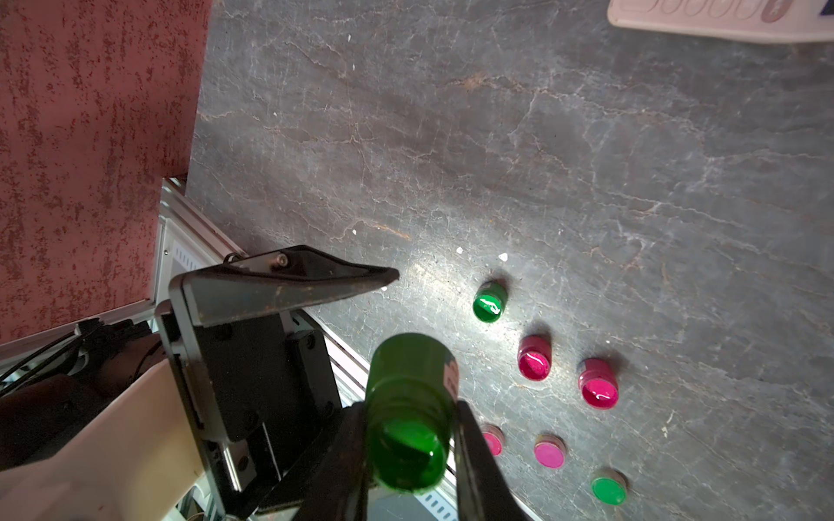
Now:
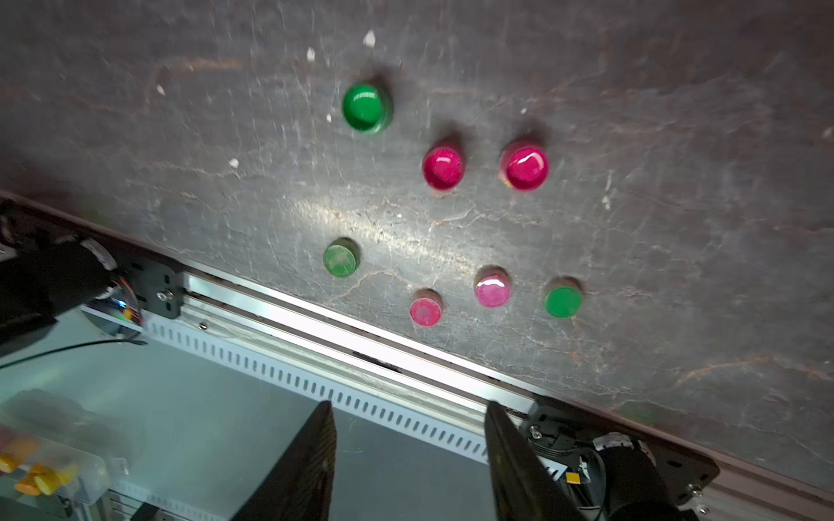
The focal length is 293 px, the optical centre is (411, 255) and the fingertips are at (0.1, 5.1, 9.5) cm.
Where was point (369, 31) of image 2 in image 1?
[504, 252]
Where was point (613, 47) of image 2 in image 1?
[692, 330]
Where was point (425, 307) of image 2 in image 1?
[490, 438]
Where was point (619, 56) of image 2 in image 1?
[696, 337]
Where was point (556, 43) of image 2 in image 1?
[644, 310]
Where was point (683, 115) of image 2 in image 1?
[747, 398]
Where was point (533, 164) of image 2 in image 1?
[607, 388]
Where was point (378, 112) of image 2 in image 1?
[498, 308]
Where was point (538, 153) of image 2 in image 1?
[613, 381]
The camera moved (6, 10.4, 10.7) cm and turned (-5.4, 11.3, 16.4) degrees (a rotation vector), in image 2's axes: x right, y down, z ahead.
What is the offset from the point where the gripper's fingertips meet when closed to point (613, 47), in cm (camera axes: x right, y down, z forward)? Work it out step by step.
In image 1: (692, 330)
Lens distortion: small, but non-square pixels can throw off triangulation
Depth by eye ≈ 20.1 cm
Right of the camera ≈ 13.9 cm
Down from the camera ≈ -13.3 cm
From the fingertips = (right, down, depth) - fingertips = (13.9, -13.3, 20.1) - (0.1, 5.1, 9.5) = (13.8, -18.4, 10.6) cm
Is that point where the fingertips would close? no
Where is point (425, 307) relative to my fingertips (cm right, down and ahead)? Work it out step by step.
In image 1: (490, 438)
Lens distortion: small, but non-square pixels can throw off triangulation
Depth by eye ≈ 28.5 cm
Right of the camera ≈ 1.3 cm
Down from the camera ≈ 4.8 cm
From the fingertips = (right, down, depth) - fingertips = (1.3, 4.8, 28.5) - (0.1, 5.1, 9.5) = (1.2, -0.3, 19.0) cm
Is that point where the fingertips would close? no
